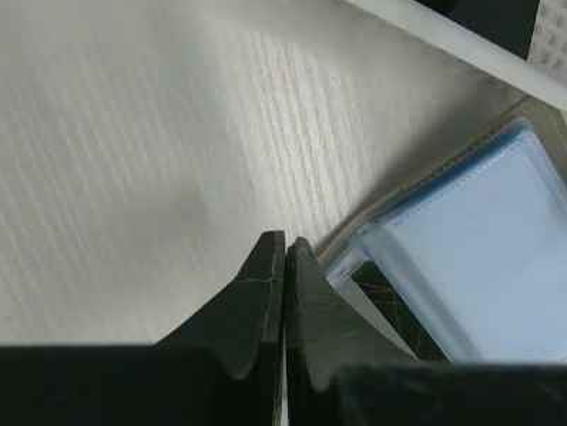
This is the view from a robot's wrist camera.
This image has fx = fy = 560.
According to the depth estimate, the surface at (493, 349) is 21.5 centimetres from the camera.
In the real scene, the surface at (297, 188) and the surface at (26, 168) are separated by 8.4 centimetres, point to point.
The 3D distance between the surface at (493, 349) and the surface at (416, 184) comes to 7.3 centimetres.
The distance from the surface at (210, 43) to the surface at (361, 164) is 6.6 centimetres.
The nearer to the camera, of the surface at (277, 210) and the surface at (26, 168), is the surface at (26, 168).
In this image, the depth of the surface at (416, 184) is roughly 19.5 centimetres.
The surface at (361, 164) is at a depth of 19.4 centimetres.
